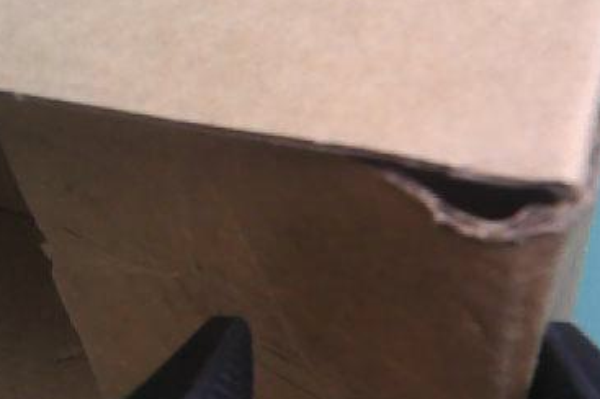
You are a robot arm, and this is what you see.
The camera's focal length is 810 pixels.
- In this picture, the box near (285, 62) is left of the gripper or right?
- left
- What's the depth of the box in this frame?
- 4.1 inches
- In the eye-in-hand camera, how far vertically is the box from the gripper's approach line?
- up 1.9 inches
